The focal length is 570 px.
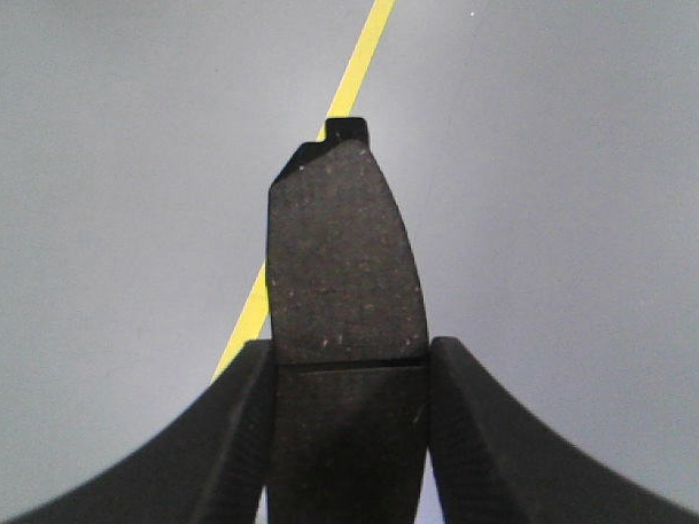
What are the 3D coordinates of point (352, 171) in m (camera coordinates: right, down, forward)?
(0.001, -0.020, 0.124)

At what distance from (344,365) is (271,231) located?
0.033 metres

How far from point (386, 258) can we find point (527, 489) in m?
0.062

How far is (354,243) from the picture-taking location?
0.402 ft

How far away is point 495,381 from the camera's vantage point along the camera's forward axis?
0.323 ft

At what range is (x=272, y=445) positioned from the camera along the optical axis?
78mm

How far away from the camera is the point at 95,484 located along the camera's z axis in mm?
70

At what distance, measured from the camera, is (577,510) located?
6.3 centimetres

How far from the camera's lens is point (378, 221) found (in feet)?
0.406

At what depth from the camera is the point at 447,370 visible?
10.2 cm

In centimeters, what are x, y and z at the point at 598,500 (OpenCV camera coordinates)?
(2.8, 2.7, 6.6)

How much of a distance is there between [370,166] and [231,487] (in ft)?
0.252

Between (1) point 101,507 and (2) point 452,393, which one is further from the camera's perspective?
(2) point 452,393

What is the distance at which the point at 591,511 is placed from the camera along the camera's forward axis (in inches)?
2.48

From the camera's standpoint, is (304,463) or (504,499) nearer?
(504,499)

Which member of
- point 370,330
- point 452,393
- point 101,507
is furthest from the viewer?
point 370,330

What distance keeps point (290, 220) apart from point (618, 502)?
0.080 m

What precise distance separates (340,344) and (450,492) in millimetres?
49

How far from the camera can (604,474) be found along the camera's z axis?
0.235 feet

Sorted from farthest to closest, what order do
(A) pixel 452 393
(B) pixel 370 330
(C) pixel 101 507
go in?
(B) pixel 370 330 > (A) pixel 452 393 > (C) pixel 101 507

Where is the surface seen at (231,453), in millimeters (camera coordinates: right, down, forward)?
(-16, 26, 79)

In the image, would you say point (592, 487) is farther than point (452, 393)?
No
